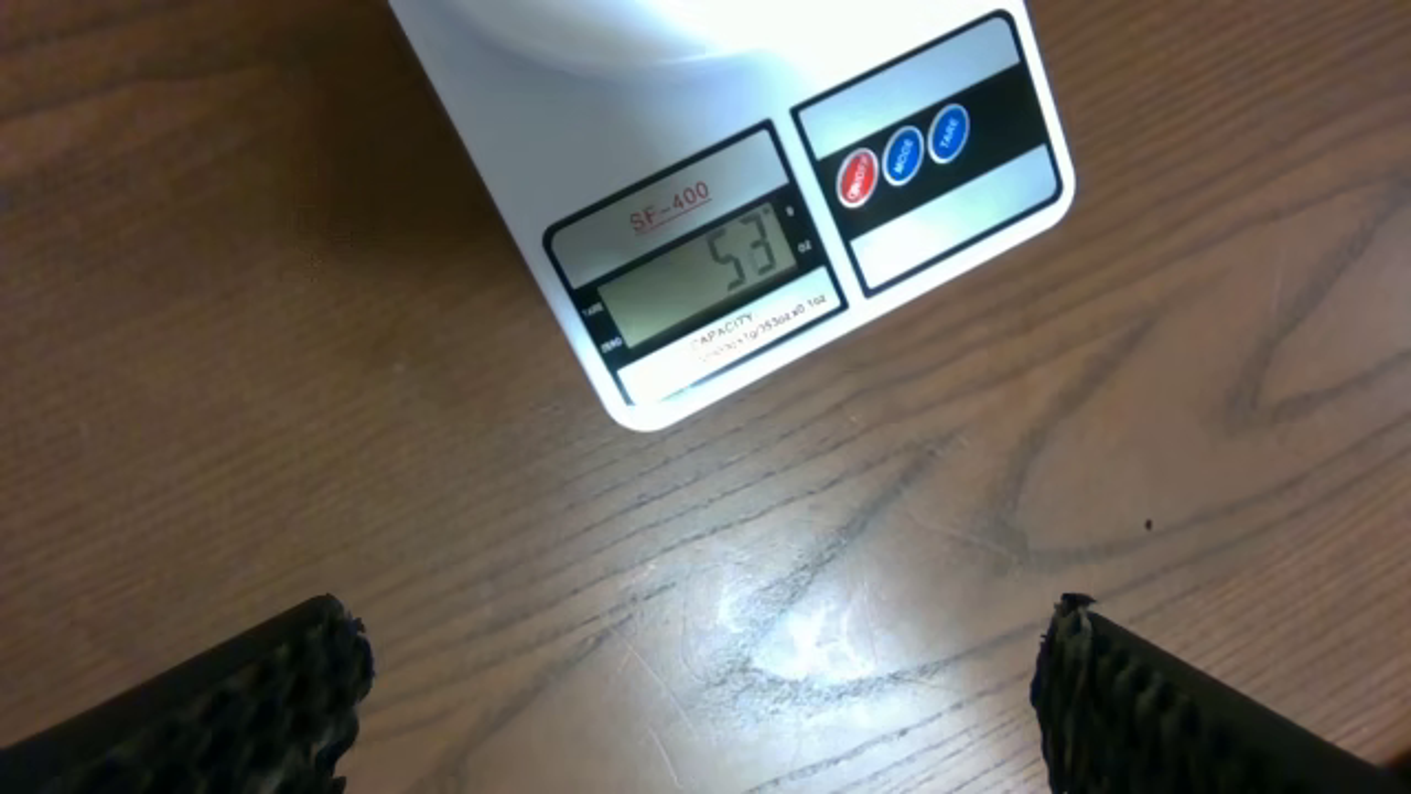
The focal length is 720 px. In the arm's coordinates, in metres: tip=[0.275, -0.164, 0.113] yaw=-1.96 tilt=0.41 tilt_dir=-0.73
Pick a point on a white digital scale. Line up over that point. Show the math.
White digital scale: at (761, 162)
Spot straight below the gripper: (649, 482)
Gap right in the image ≈ 0.027 m
Gap up in the image ≈ 0.089 m
Image right, in the arm's axes = (cos(yaw), sin(yaw)) = (cos(-1.96), sin(-1.96)) = (-0.379, -0.925)
Image up, in the arm's axes = (-sin(yaw), cos(yaw)) = (0.925, -0.379)
Move = gap right × image right + gap up × image up = 0.027 × (-0.379, -0.925) + 0.089 × (0.925, -0.379) = (0.072, -0.059) m
New position = tip + move = (0.275, -0.164) + (0.072, -0.059) = (0.347, -0.223) m
Length of the move = √(0.072² + (-0.059)²) = 0.093 m
Lined up to begin with (within 0.02 m)? 0.093 ≥ 0.02, so no
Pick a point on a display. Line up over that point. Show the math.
Display: at (737, 256)
Spot straight below the gripper: (649, 482)
Gap right in the image ≈ 0.022 m
Gap up in the image ≈ 0.065 m
Image right, in the arm's axes = (cos(yaw), sin(yaw)) = (cos(-1.96), sin(-1.96)) = (-0.379, -0.925)
Image up, in the arm's axes = (-sin(yaw), cos(yaw)) = (0.925, -0.379)
Move = gap right × image right + gap up × image up = 0.022 × (-0.379, -0.925) + 0.065 × (0.925, -0.379) = (0.052, -0.045) m
New position = tip + move = (0.275, -0.164) + (0.052, -0.045) = (0.327, -0.209) m
Length of the move = √(0.052² + (-0.045)²) = 0.069 m
Lined up to begin with (within 0.02 m)? 0.069 ≥ 0.02, so no
